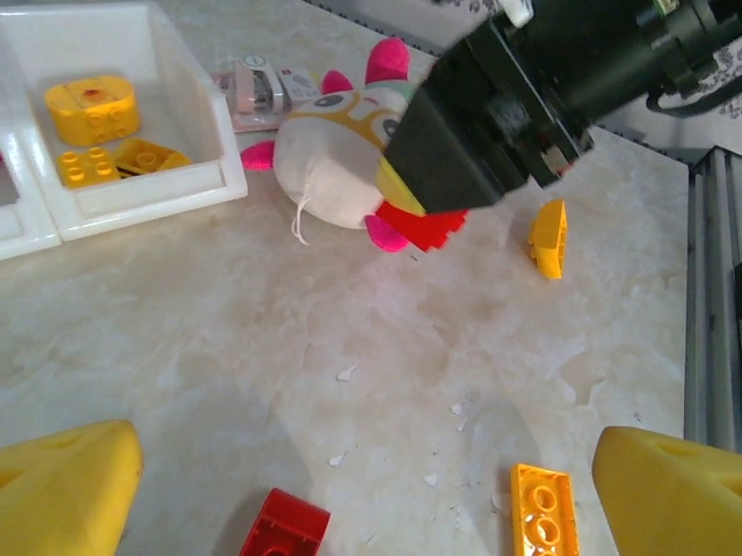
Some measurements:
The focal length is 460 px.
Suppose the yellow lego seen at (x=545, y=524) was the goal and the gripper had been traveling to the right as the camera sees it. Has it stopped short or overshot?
Stopped short.

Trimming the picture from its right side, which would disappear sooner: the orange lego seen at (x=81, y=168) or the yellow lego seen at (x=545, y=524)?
The yellow lego.

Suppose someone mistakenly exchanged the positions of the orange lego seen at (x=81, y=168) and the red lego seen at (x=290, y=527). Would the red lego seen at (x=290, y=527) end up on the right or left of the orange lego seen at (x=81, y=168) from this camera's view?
Left.

